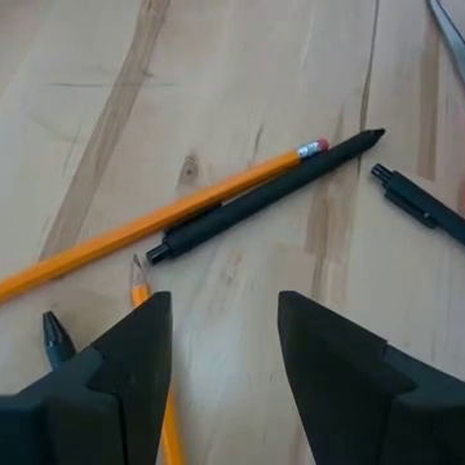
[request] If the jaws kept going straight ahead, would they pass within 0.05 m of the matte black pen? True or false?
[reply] true
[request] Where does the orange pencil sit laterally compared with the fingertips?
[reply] left by 0.038 m
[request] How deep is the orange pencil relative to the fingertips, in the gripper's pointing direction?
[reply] ~0.064 m
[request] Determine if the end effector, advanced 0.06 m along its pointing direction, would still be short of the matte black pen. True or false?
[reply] true
